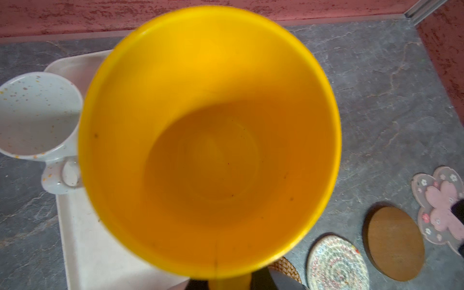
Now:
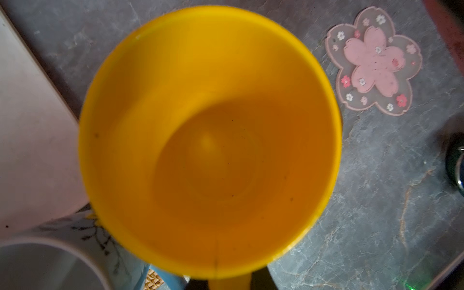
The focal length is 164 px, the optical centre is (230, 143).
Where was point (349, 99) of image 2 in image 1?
[428, 233]
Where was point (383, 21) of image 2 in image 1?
[456, 179]
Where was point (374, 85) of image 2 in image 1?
[447, 227]
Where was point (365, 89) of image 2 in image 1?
[440, 228]
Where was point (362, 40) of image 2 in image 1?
[439, 190]
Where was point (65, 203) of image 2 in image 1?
hidden
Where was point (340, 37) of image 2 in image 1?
[423, 183]
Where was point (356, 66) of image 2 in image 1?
[434, 208]
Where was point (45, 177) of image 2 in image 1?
hidden
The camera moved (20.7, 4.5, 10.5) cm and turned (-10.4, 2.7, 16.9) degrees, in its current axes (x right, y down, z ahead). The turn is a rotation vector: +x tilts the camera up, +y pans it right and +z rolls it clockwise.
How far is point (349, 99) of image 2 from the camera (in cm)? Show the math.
Same point in image 1: (428, 233)
Lens distortion: small, but non-square pixels can throw off triangulation
Depth by eye ≈ 22.9 cm
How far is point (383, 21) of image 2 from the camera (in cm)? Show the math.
Same point in image 1: (456, 179)
Lens distortion: small, but non-square pixels can throw off triangulation
Depth by eye ≈ 24.7 cm
